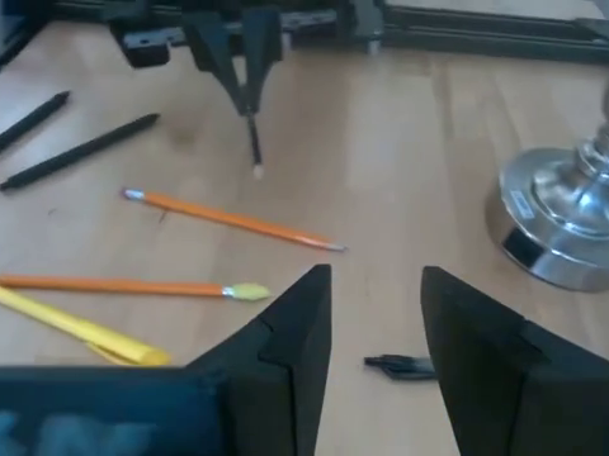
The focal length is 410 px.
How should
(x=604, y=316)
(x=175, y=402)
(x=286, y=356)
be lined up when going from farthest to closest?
1. (x=604, y=316)
2. (x=286, y=356)
3. (x=175, y=402)

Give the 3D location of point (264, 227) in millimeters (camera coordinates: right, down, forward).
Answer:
(-30, -1, 318)

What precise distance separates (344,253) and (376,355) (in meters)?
0.080

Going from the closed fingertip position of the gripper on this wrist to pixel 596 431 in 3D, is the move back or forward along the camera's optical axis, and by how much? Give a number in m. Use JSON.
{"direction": "back", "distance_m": 0.065}

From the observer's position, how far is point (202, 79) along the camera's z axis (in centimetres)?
44.7

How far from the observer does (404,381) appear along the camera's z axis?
24.7 centimetres

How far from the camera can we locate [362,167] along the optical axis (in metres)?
0.363

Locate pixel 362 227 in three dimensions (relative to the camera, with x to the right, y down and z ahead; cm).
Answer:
(4.6, -0.1, 32.1)

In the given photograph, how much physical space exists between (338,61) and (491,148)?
0.203 metres

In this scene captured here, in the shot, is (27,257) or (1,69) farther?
(1,69)

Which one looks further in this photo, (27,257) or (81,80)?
(81,80)

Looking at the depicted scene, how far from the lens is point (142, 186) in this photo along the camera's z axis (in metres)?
0.350

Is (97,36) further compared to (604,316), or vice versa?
(97,36)

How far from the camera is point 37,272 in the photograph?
299 millimetres

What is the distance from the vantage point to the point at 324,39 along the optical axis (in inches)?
19.64

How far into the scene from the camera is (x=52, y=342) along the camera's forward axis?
0.266m

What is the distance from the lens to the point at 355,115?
40.9 cm

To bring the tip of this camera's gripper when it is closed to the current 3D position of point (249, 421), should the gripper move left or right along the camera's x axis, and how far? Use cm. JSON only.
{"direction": "left", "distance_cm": 2.5}

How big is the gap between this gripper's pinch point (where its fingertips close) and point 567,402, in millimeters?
62

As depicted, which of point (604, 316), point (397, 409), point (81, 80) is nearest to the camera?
point (397, 409)

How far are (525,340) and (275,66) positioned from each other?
0.451 metres

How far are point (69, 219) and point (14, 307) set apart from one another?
7.6cm

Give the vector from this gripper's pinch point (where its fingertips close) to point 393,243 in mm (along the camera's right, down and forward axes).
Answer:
(50, -7, 204)

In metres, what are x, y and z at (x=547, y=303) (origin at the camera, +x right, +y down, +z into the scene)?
(0.173, 0.054, 0.278)

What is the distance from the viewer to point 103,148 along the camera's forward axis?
379 mm

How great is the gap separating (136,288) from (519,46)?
0.497 meters
